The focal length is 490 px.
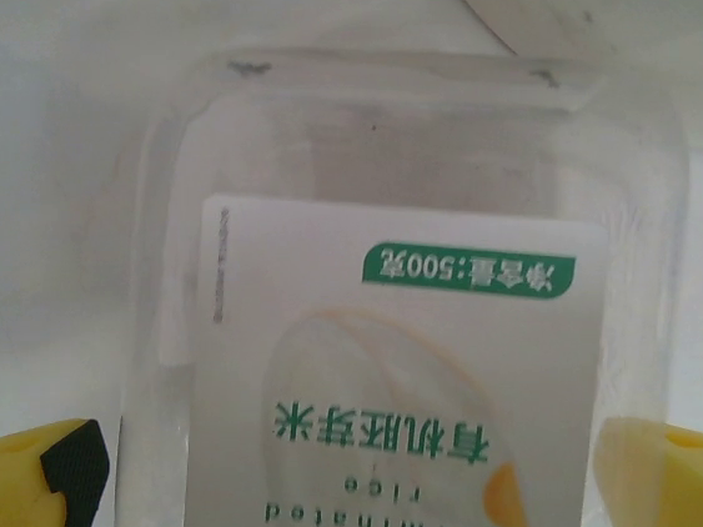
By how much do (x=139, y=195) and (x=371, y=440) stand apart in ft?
0.31

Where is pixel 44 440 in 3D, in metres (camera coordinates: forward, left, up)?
(0.080, 0.051, -0.029)

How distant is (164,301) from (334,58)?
7.8 centimetres

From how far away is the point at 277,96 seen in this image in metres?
0.12

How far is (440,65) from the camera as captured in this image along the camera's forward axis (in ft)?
0.41

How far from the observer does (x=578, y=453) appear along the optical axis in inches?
2.85

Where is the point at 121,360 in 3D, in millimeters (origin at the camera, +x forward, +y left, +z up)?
(133, 63, -27)

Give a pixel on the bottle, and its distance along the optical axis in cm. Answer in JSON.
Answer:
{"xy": [402, 374], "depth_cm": 7.4}

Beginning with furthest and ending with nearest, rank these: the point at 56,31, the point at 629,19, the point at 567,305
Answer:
the point at 56,31 > the point at 629,19 > the point at 567,305

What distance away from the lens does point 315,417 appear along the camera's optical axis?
0.249 feet

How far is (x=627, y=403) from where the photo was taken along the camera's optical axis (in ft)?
0.40

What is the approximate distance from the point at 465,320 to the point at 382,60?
8.0 cm

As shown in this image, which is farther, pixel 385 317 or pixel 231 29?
pixel 231 29

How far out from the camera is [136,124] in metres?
0.13

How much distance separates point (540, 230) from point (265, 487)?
5.7 centimetres

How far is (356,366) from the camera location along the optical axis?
2.95 inches

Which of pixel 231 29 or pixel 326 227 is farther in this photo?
pixel 231 29

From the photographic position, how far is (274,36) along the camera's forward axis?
127 millimetres
